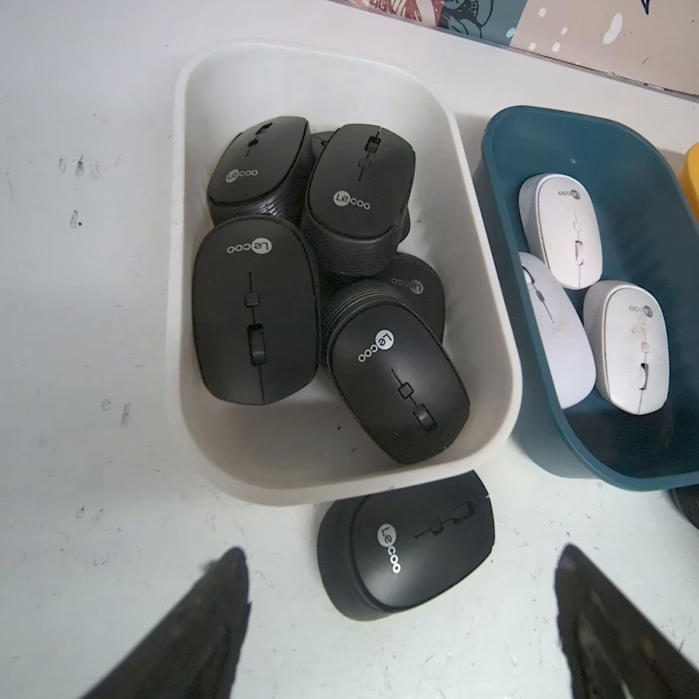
If a scanner swept across the photo starting from its right edge, which would it reach first, the white mouse seen at column 555, row 205 or the black mouse seen at column 404, row 542?
The white mouse.

Viewing this photo on a small screen that starts at the top and scrolls down, which of the black mouse seen at column 404, row 542 or the white mouse seen at column 555, row 205 comes into view first?
The white mouse.

Tracing a straight line with your finger from the black mouse seen at column 404, row 542 toward the white mouse seen at column 555, row 205, do you move right or left?
Right.

Sweeping upward from the bottom border of the picture, would the white mouse seen at column 555, row 205 be reached after the black mouse seen at column 404, row 542?
Yes.

